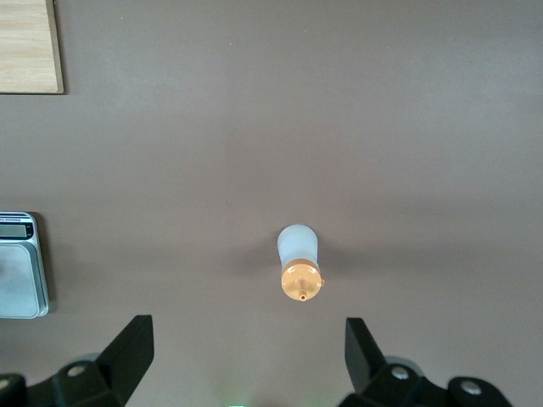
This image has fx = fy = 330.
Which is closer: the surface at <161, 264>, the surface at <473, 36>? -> surface at <473, 36>
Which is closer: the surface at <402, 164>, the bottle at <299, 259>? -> bottle at <299, 259>
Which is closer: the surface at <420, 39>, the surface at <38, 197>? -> surface at <420, 39>
